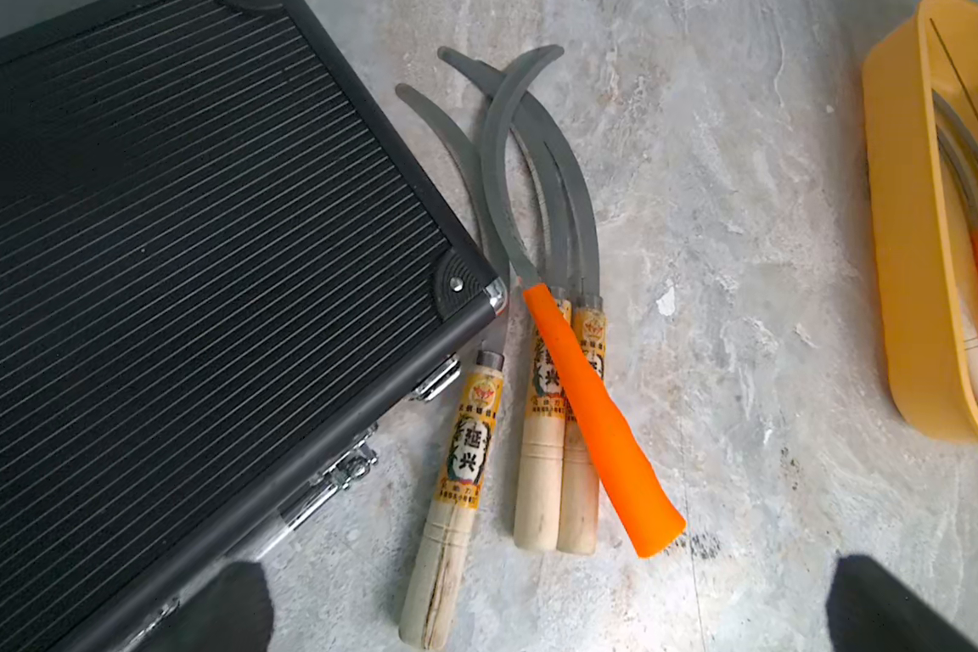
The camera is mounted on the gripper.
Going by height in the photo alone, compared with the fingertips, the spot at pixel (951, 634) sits lower.
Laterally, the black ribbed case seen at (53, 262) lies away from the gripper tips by 0.186m left.
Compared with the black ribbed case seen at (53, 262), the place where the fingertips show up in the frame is lower.
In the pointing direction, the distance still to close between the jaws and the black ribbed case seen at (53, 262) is 0.128m.
